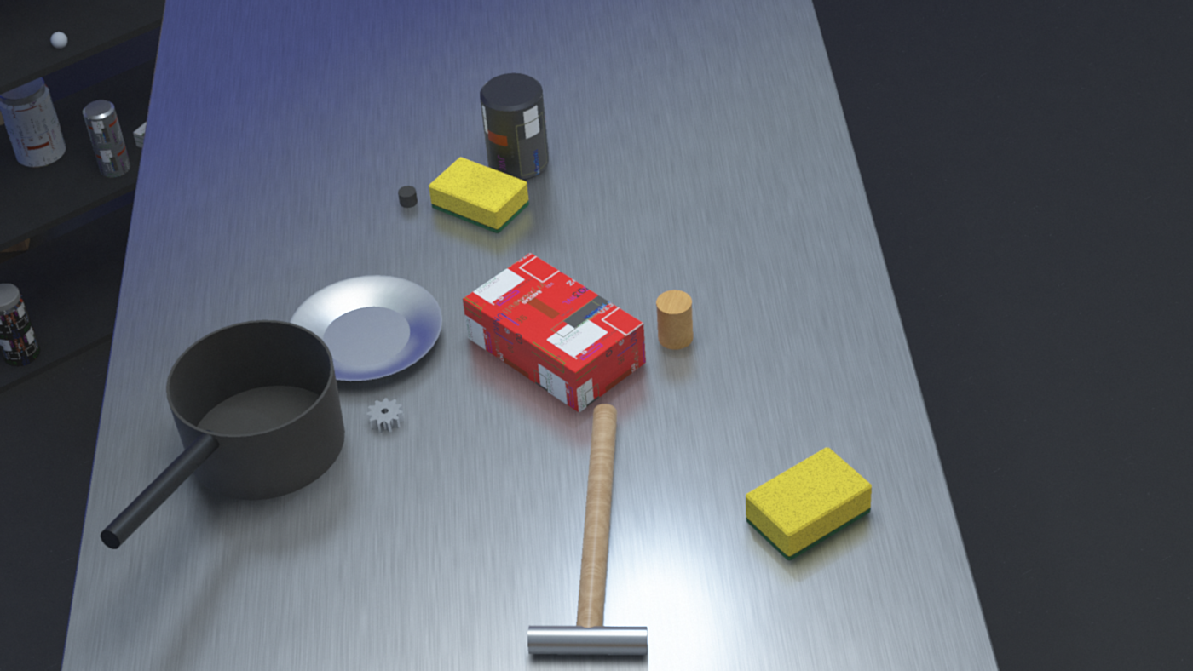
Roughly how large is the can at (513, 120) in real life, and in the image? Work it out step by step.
Actual size ~ 12.6 cm
Opposite edges: (508, 73), (520, 179)
Size in pixels = sqrt((520 - 508)**2 + (179 - 73)**2) = 107 px
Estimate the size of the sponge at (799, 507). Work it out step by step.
Actual size ~ 11.3 cm
Opposite edges: (759, 532), (857, 473)
Size in pixels = sqrt((857 - 759)**2 + (532 - 473)**2) = 114 px
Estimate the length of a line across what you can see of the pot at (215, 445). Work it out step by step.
Actual size ~ 16.5 cm
Opposite edges: (185, 350), (232, 497)
Size in pixels = sqrt((232 - 185)**2 + (497 - 350)**2) = 154 px
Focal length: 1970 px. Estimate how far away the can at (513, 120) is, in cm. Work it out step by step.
Depth = focal length * actual size / size in pixels = 1970 * 12.6 / 107 = 232.0 cm
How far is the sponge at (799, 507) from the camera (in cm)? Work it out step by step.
Depth = focal length * actual size / size in pixels = 1970 * 11.3 / 114 = 195.3 cm
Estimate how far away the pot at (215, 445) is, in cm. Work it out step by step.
Depth = focal length * actual size / size in pixels = 1970 * 16.5 / 154 = 211.1 cm
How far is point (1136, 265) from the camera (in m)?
3.551
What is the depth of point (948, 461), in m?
3.228
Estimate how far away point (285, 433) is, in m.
1.947
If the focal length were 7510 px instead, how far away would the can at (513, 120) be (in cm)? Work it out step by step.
Depth = focal length * actual size / size in pixels = 7510 * 12.6 / 107 = 884.4 cm
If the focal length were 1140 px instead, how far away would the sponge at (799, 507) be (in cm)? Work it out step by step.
Depth = focal length * actual size / size in pixels = 1140 * 11.3 / 114 = 113.0 cm
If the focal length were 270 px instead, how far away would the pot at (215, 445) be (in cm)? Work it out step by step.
Depth = focal length * actual size / size in pixels = 270 * 16.5 / 154 = 28.9 cm
